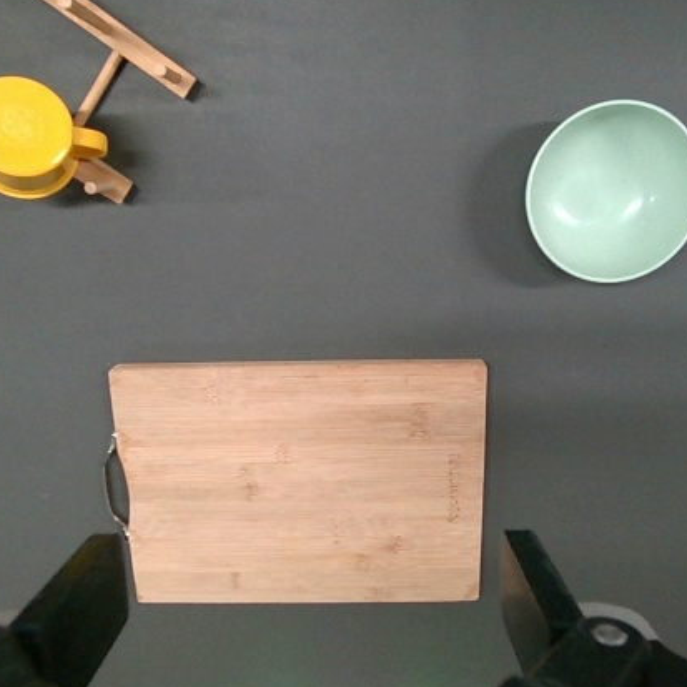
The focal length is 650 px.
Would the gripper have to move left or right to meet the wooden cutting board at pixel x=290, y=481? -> left
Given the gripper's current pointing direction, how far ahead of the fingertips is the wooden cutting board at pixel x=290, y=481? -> 16.3 inches
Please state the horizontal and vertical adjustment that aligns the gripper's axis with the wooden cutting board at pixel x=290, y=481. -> left: 2.0 inches / down: 4.4 inches
